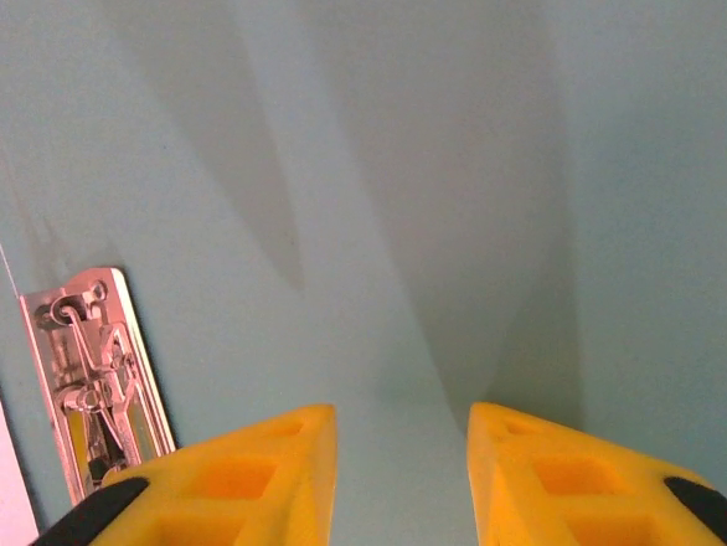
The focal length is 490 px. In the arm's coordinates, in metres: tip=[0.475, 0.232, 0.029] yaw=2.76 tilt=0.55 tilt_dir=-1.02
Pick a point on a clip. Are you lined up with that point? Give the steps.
Clip: pixel (94, 385)
Spot straight below the gripper: (414, 416)
Gap right in the picture ≈ -0.091 m
Gap up in the picture ≈ -0.009 m (measured in the arm's xy plane; from this camera angle, the point appears above the landing spot)
Picture right, in the arm's axes = (cos(yaw), sin(yaw)) = (cos(2.76), sin(2.76)) = (-0.928, 0.372)
Picture up, in the arm's axes = (-sin(yaw), cos(yaw)) = (-0.372, -0.928)
Move = gap right × picture right + gap up × picture up = -0.091 × (-0.928, 0.372) + (-0.009) × (-0.372, -0.928) = (0.088, -0.026) m
Target = tip + move = (0.475, 0.232) + (0.088, -0.026) = (0.563, 0.206) m
Length of the move = √(0.088² + (-0.026)²) = 0.092 m
Lined up (within 0.02 m)? 0.092 ≥ 0.02, so no
